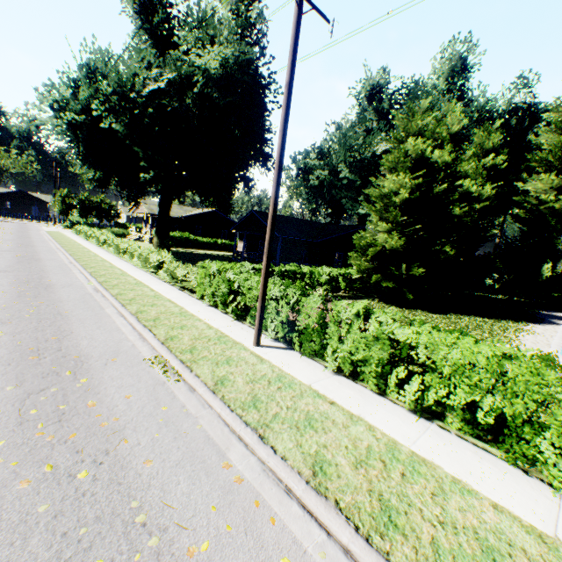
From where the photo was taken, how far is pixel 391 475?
3.99 metres

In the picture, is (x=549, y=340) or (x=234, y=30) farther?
(x=234, y=30)

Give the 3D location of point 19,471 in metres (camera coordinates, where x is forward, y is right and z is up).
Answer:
(3.42, -3.18, -2.32)

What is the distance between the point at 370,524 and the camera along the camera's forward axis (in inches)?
127

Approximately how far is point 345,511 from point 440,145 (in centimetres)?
2280

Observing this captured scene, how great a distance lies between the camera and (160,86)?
760 inches

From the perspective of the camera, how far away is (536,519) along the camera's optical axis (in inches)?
142

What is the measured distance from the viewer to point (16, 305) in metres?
9.03

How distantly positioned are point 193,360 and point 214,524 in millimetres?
3881

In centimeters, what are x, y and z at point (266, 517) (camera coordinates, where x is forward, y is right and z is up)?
(327, -17, -276)

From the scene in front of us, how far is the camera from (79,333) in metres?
7.59

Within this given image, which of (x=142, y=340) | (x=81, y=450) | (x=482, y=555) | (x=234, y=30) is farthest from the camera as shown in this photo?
(x=234, y=30)

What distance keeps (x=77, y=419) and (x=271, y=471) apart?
10.3 feet

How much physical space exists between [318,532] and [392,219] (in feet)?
54.5

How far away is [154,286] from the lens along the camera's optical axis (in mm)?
13836

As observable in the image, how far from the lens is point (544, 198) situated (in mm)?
26859

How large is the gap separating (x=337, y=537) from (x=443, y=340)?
389cm

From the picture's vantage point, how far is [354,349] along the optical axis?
6535 mm

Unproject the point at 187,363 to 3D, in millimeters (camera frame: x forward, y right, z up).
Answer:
(6453, -2148, -1906)

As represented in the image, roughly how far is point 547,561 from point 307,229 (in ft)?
90.4

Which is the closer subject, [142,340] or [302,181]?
[142,340]

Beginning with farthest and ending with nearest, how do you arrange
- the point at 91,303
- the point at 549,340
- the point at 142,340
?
1. the point at 549,340
2. the point at 91,303
3. the point at 142,340

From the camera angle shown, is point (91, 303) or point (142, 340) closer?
point (142, 340)
